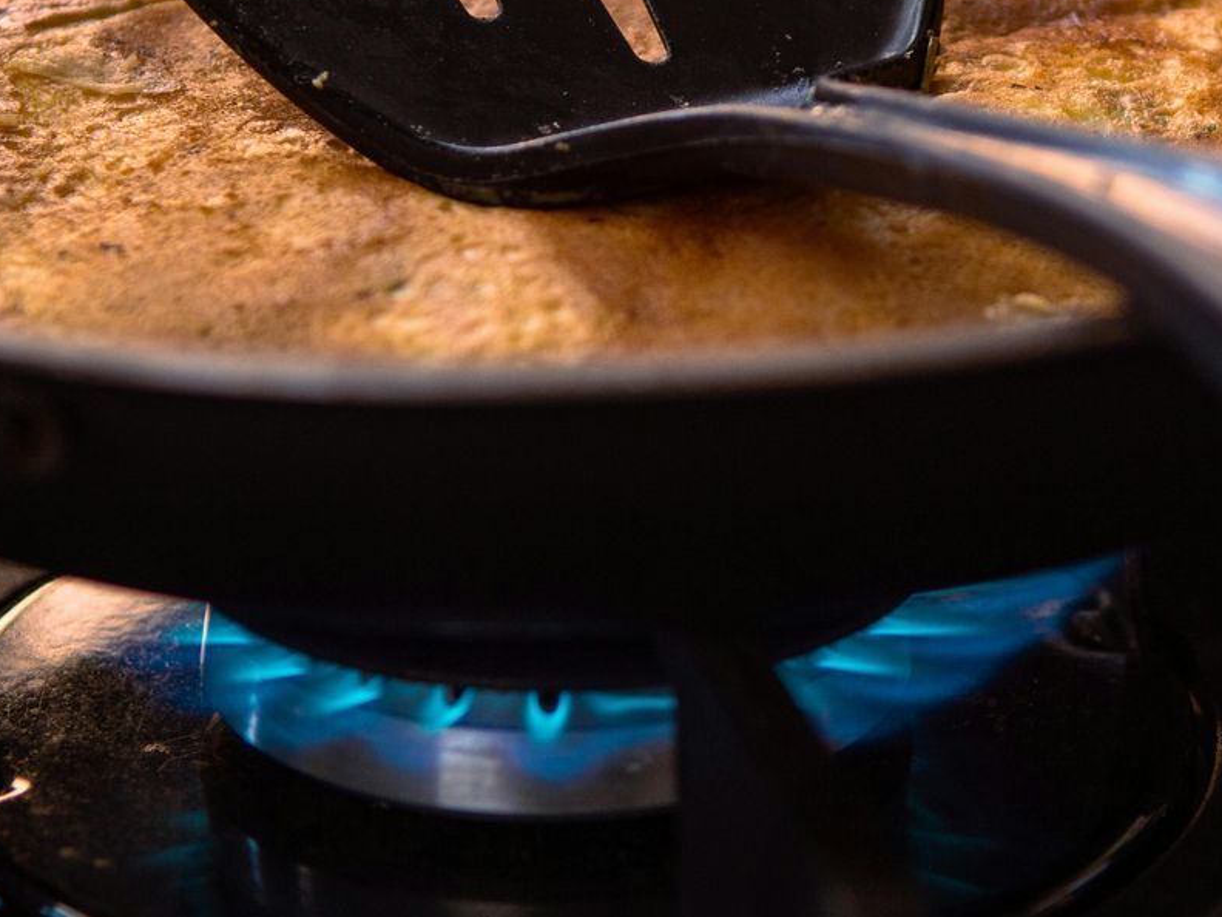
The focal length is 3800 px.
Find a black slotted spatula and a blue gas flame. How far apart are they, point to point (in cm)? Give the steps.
Black slotted spatula: at (863, 22), depth: about 45.4 cm
Blue gas flame: at (644, 720), depth: about 41.7 cm
Offset across the image: about 8.0 cm
Depth offset = 45.4 - 41.7 = 3.7 cm
Distance = sqrt(offset across the image^2 + depth offset^2) = sqrt(8.0^2 + 3.7^2) = 8.8 cm
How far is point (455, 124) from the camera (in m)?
0.431
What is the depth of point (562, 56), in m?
0.437
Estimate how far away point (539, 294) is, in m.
0.416
